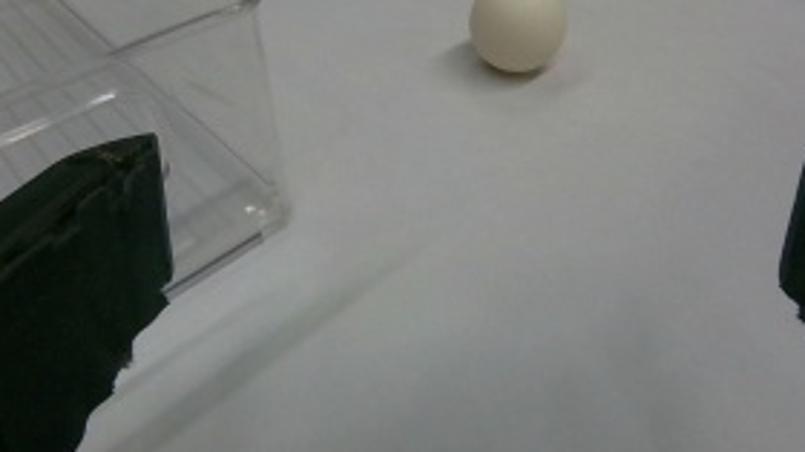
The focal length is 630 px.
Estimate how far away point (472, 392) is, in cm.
15.8
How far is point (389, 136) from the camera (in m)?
0.24
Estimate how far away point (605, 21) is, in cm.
30.4
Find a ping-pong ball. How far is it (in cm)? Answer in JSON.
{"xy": [516, 24], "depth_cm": 24.5}
